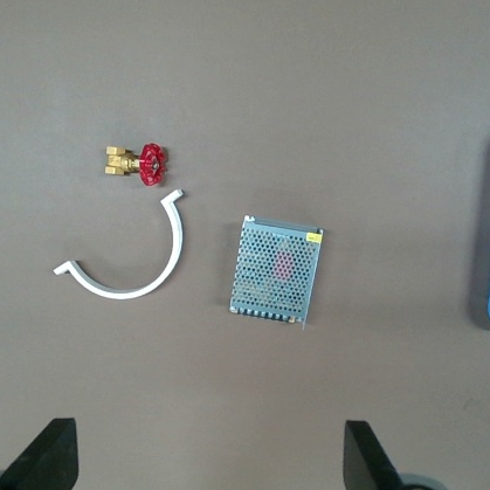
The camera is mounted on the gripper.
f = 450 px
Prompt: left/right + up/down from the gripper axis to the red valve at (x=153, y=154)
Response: 9.4cm to the left; 17.2cm up

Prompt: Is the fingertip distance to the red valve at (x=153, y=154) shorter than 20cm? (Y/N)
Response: N

